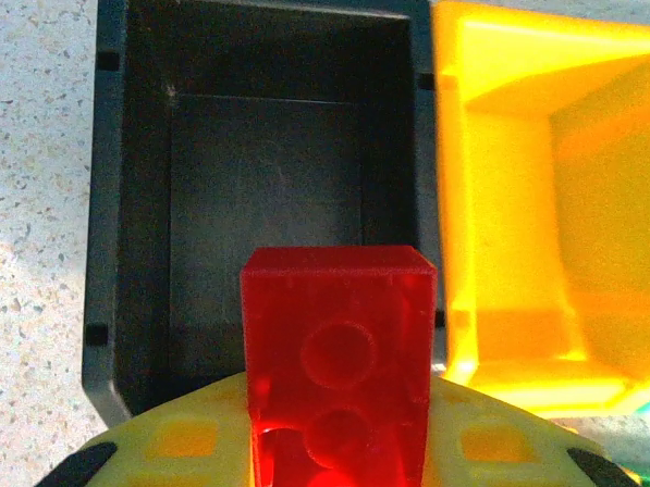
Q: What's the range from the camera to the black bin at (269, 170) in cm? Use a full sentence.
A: Along the camera's viewing axis, the black bin at (269, 170) is 22.2 centimetres out.
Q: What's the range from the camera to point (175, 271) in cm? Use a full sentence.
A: Along the camera's viewing axis, point (175, 271) is 20.9 centimetres out.
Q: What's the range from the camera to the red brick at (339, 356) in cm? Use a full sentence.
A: Along the camera's viewing axis, the red brick at (339, 356) is 7.6 centimetres out.
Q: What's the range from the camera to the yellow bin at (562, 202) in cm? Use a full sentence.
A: Along the camera's viewing axis, the yellow bin at (562, 202) is 24.4 centimetres out.
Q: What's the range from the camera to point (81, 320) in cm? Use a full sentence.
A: Along the camera's viewing axis, point (81, 320) is 20.3 centimetres out.
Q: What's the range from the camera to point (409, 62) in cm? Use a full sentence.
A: Along the camera's viewing axis, point (409, 62) is 16.2 centimetres out.
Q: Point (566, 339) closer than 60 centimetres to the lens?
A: Yes.
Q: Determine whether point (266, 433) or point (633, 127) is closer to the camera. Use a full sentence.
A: The nearer to the camera, of point (266, 433) and point (633, 127), is point (266, 433).
